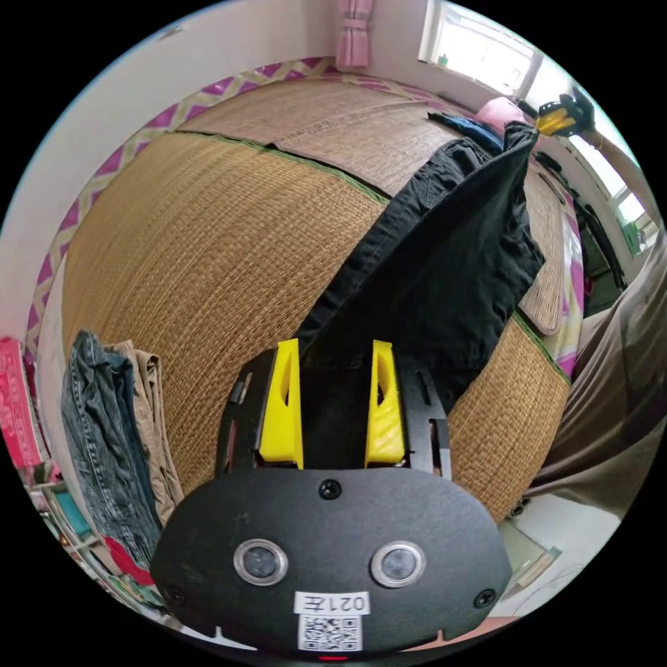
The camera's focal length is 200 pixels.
further back: the surface at 421,347 or the surface at 354,224	surface at 354,224
the surface at 235,276 z-depth (millimetres)	375
the surface at 233,239 camera range (millimetres)	392
lens-to-surface at 487,301 distance (millimetres)	357
the surface at 271,316 camera depth (millimetres)	357
camera range to the surface at 195,464 (millimetres)	314
measured distance the surface at 354,224 to the surface at 421,347 (millimetres)	297
the surface at 195,464 → the surface at 235,276 length (millimetres)	427
